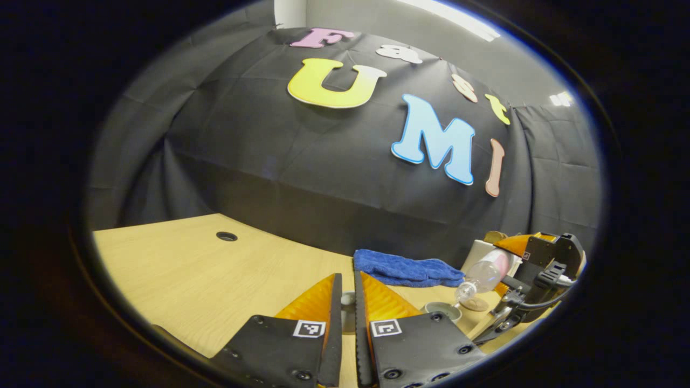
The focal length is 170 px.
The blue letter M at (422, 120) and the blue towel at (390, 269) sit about 0.592 m from each other.
